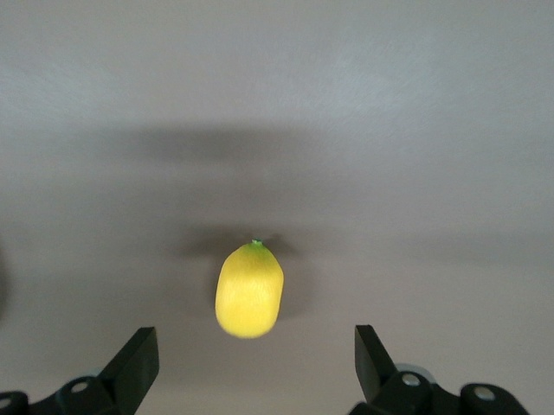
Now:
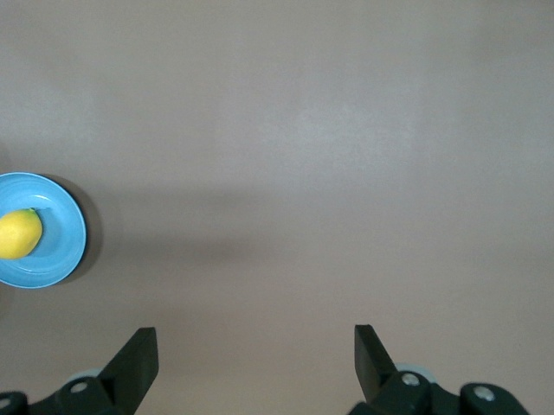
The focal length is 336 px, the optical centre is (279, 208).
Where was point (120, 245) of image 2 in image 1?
[32, 294]
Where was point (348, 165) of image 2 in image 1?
[426, 155]
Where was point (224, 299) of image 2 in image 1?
[205, 376]
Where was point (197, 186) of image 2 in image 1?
[145, 197]
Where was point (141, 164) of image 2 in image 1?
[44, 160]
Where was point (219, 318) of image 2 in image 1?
[199, 403]
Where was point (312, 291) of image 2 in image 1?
[350, 369]
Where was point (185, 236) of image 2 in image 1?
[133, 280]
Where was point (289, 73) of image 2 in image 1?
out of view
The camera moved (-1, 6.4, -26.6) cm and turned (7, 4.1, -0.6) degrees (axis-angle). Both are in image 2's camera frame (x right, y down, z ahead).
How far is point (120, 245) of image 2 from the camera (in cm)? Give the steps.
Same point in image 1: (32, 294)
Lens distortion: small
With the camera's turn undone = (32, 294) rotated by (-7, -4.1, 0.6) degrees = (-20, 343)
Parallax in x = -20 - 120 = -140 px
Pixels from centre = -20 - 279 = -299 px
Depth = (focal length · move right - pixels from centre · move ahead) / parallax = (336 · (-1) - (-299) · (-26.6)) / (-140) = (-336 - 7953.4) / (-140) = -8289.4 / (-140) = 59.2 cm
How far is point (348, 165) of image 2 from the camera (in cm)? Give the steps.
Same point in image 1: (426, 155)
Lens distortion: small
With the camera's turn undone = (426, 155) rotated by (-7, -4.1, 0.6) degrees = (397, 199)
Parallax in x = 397 - 348 = 49 px
Pixels from centre = 397 - 279 = 118 px
Depth = (focal length · move right - pixels from centre · move ahead) / parallax = (336 · (-1) - 118 · (-26.6)) / 49 = (-336 - (-3138.8)) / 49 = 2802.8 / 49 = 57.2 cm
